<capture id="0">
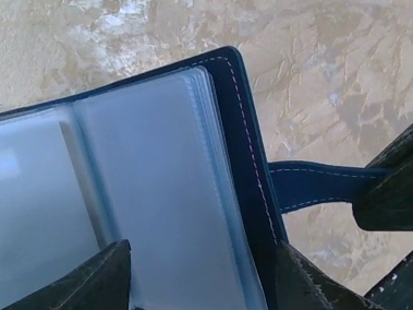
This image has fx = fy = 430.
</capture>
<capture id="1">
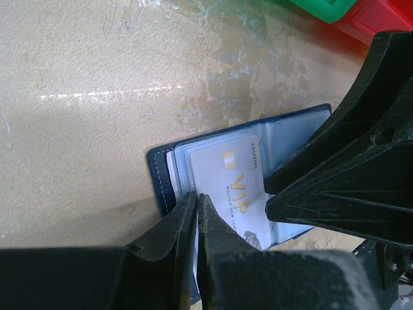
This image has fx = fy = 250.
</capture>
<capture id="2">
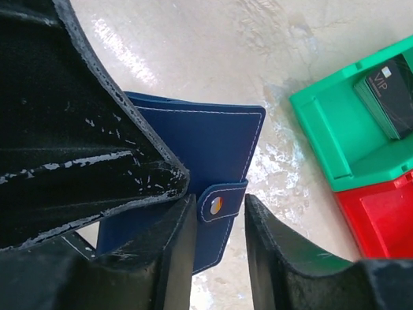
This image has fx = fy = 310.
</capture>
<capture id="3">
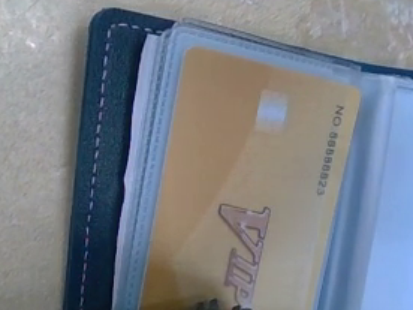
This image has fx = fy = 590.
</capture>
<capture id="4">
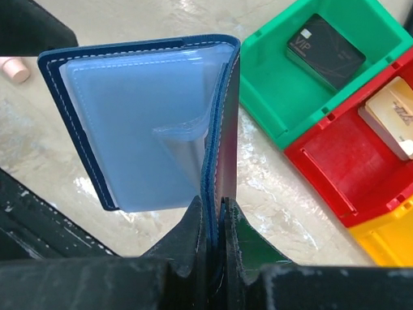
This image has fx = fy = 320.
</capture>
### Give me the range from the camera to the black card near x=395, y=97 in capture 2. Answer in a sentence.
The black card near x=395, y=97 in capture 2 sits about 34.6 cm away.

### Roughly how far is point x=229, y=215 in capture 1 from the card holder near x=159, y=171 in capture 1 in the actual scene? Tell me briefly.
Just about 5.7 cm.

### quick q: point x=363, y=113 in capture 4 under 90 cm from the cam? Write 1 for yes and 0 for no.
1

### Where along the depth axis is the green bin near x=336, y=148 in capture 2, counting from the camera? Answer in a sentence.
The green bin near x=336, y=148 in capture 2 sits about 32.5 cm away.

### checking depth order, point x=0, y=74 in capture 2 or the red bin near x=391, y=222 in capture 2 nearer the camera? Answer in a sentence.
Point x=0, y=74 in capture 2 is the nearer one.

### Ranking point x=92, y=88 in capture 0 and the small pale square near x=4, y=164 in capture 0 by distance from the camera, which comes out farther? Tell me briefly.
Point x=92, y=88 in capture 0, I'd say.

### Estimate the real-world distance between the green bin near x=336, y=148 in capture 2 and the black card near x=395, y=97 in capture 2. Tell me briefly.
Roughly 10.1 cm in a straight line.

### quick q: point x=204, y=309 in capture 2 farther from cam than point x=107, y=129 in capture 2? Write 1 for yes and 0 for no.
1

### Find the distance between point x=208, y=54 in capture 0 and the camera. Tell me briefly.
14.4 cm.

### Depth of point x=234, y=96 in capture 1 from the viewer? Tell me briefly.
Roughly 17.0 cm.

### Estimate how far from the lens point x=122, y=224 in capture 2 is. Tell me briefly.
About 13.3 cm.

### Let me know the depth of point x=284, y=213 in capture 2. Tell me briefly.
36.7 cm from the camera.

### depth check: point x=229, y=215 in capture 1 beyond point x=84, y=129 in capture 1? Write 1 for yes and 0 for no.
1

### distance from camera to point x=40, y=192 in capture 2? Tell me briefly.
9.6 cm.

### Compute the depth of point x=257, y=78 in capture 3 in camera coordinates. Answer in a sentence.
The depth is 14.3 cm.

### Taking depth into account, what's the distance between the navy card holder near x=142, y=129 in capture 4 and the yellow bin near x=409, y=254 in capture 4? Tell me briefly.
Roughly 39.6 cm in a straight line.

